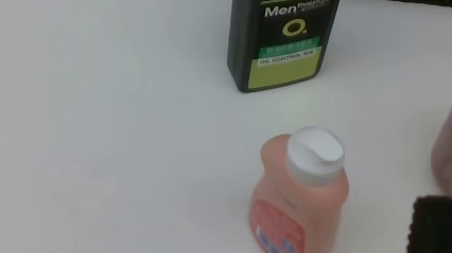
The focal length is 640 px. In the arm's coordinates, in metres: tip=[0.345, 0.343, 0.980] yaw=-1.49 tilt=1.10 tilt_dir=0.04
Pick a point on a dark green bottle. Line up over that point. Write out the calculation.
Dark green bottle: pixel (283, 23)
Where the gripper would land: below the picture
Gap right in the picture ≈ 0.090 m
Gap up in the picture ≈ 0.270 m
Picture right, in the arm's axes = (cos(yaw), sin(yaw)) = (cos(-1.49), sin(-1.49)) = (0.081, -0.997)
Picture up, in the arm's axes = (-sin(yaw), cos(yaw)) = (0.997, 0.081)
Move = gap right · picture right + gap up · picture up = 0.090 · (0.081, -0.997) + 0.270 · (0.997, 0.081) = (0.276, -0.068) m
Target = tip + move = (0.345, 0.343) + (0.276, -0.068) = (0.621, 0.275) m
Length of the move = √(0.276² + (-0.068)²) = 0.284 m
Lined up before moving (within 0.02 m)? 0.284 ≥ 0.02, so no
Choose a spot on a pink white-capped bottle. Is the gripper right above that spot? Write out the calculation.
Pink white-capped bottle: pixel (299, 209)
Where the gripper would land: below the picture
Gap right in the picture ≈ 0.082 m
Gap up in the picture ≈ 0.123 m
Picture right, in the arm's axes = (cos(yaw), sin(yaw)) = (cos(-1.49), sin(-1.49)) = (0.081, -0.997)
Picture up, in the arm's axes = (-sin(yaw), cos(yaw)) = (0.997, 0.081)
Move = gap right · picture right + gap up · picture up = 0.082 · (0.081, -0.997) + 0.123 · (0.997, 0.081) = (0.129, -0.072) m
Target = tip + move = (0.345, 0.343) + (0.129, -0.072) = (0.474, 0.271) m
Length of the move = √(0.129² + (-0.072)²) = 0.148 m
Lined up (within 0.02 m)? 0.148 ≥ 0.02, so no
